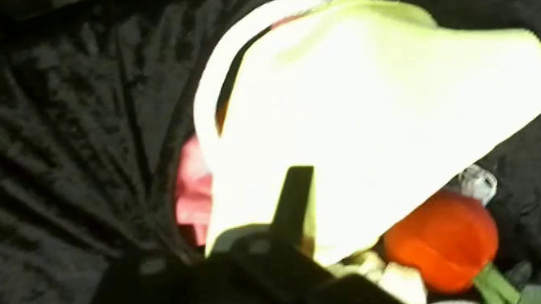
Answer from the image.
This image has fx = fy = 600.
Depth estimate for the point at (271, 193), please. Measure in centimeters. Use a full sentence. From the viewpoint of this photo, the point at (271, 193) is 40.6 cm away.
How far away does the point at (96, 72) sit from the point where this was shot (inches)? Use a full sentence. The camera sees the point at (96, 72) at a depth of 17.5 in.
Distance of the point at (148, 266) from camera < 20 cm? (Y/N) Y
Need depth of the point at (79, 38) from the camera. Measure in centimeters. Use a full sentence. From the lens, the point at (79, 38) is about 43.5 cm away.
